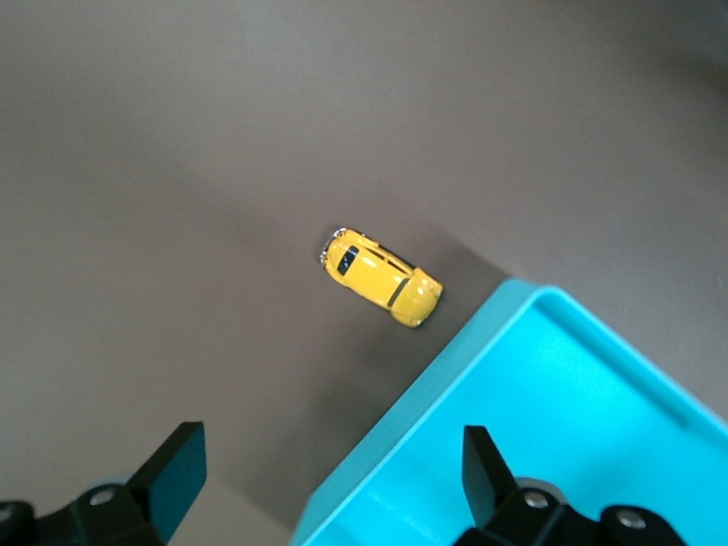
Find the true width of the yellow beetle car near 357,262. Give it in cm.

4.3 cm.

